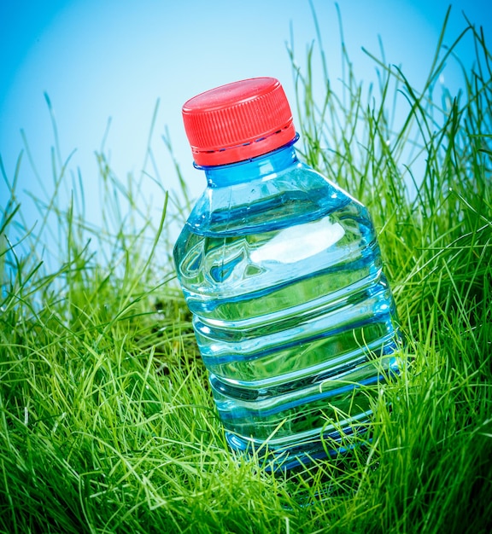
Question: Give me the width of the red bottle cap, please. [centimeters] Digits only.
Answer: 3.6

Question: Can u tell how long the plastic water bottle seen at [280, 282] is
[centimeters] Digits only.
Answer: 14.0

Question: How wide does the plastic water bottle seen at [280, 282] measure? [centimeters] Digits only.
Answer: 7.2

Question: Please give distance of the plastic water bottle seen at [280, 282] from the red bottle cap seen at [237, 121]. [centimeters] Digits only.
Answer: 6.3

